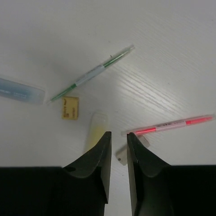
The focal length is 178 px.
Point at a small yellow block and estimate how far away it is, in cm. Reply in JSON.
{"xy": [70, 108], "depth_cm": 25.5}
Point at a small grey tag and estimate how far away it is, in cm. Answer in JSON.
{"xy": [121, 158], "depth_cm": 27.5}
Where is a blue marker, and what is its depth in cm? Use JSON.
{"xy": [8, 87], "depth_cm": 24.7}
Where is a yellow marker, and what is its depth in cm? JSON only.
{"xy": [95, 130], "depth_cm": 27.3}
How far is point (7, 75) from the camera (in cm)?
25.4
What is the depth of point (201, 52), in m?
0.27
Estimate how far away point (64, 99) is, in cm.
25.4
